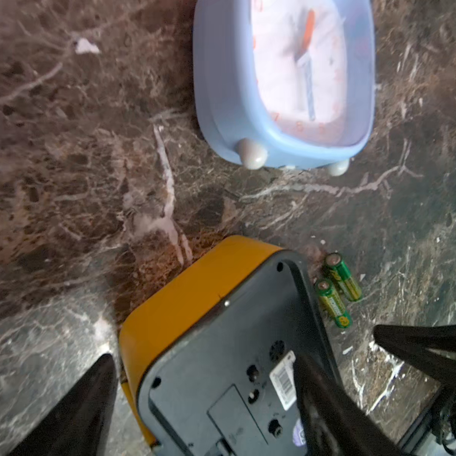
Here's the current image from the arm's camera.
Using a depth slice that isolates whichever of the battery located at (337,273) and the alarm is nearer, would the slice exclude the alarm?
No
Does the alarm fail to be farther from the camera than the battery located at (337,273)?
Yes
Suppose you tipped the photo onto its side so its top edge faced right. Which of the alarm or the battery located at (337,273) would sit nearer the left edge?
The battery
